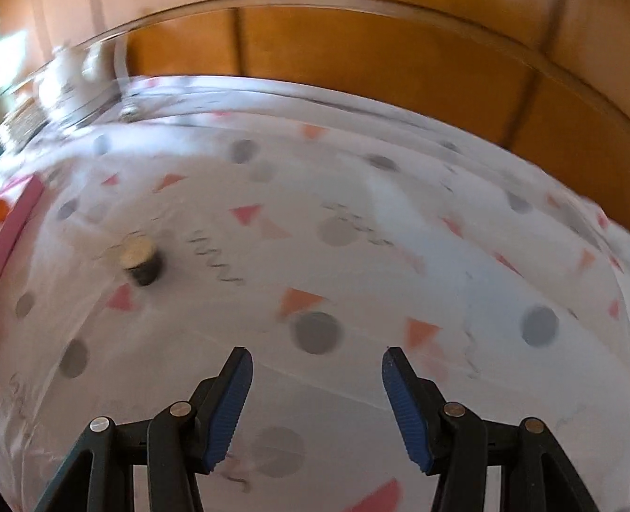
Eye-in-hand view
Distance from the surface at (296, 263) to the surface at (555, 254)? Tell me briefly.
approx 24.7 centimetres

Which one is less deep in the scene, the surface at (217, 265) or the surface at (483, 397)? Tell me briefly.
The surface at (483, 397).

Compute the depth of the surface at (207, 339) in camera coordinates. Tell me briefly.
The depth is 17.6 centimetres.

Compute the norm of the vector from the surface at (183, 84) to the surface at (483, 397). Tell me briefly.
Estimated: 55.5 centimetres.

